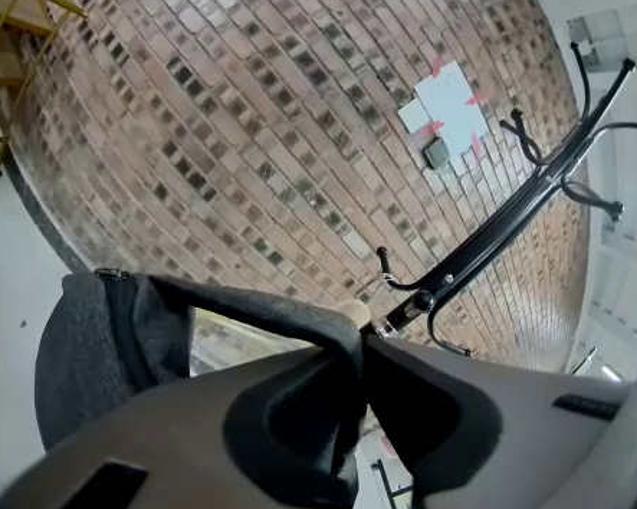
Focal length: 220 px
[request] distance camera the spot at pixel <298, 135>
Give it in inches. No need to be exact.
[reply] 23 inches.
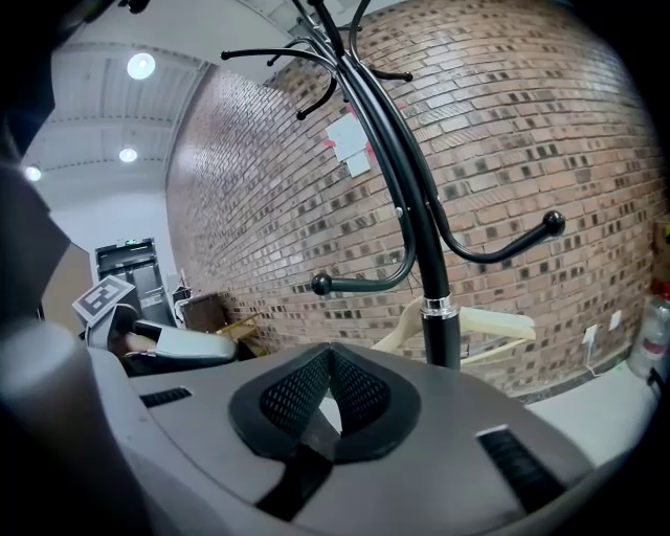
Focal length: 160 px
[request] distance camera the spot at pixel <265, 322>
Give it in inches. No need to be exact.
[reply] 50 inches.
